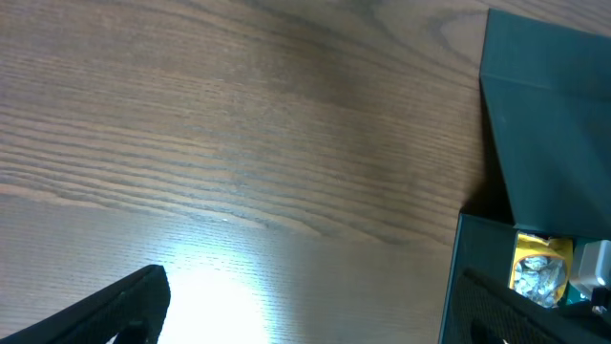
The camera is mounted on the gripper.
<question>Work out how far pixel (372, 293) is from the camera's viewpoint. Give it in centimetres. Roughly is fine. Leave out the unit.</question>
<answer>35</answer>
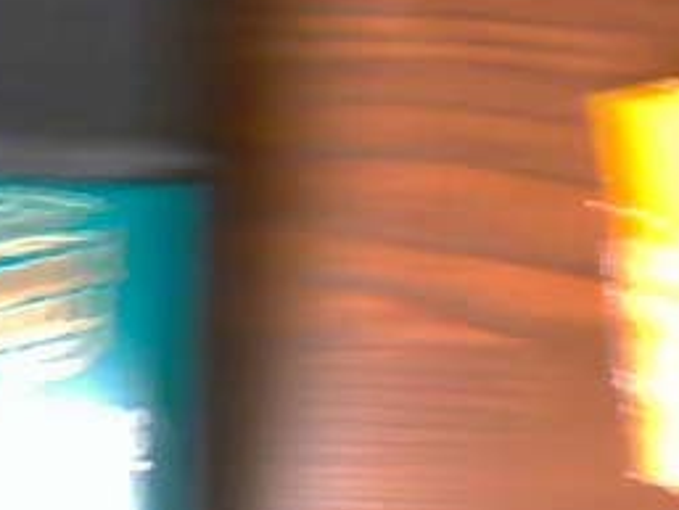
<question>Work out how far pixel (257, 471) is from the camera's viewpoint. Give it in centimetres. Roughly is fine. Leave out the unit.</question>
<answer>25</answer>
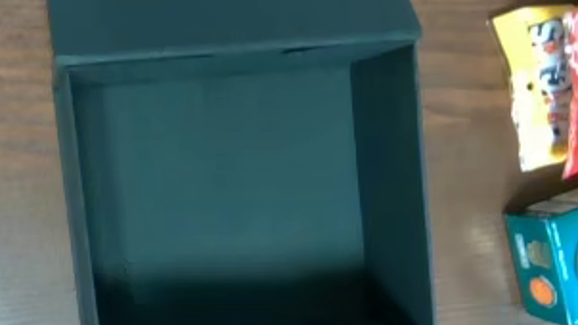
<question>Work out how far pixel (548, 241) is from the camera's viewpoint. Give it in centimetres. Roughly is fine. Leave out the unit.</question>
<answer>45</answer>
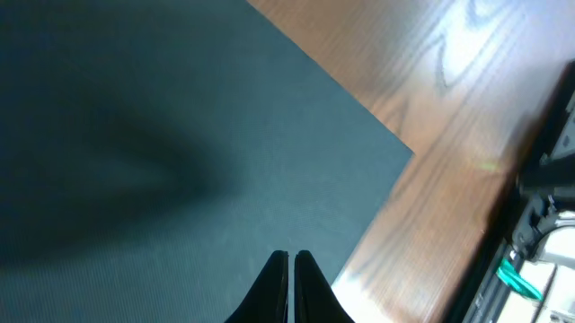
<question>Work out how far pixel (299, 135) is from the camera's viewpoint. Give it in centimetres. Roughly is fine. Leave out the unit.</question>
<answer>14</answer>
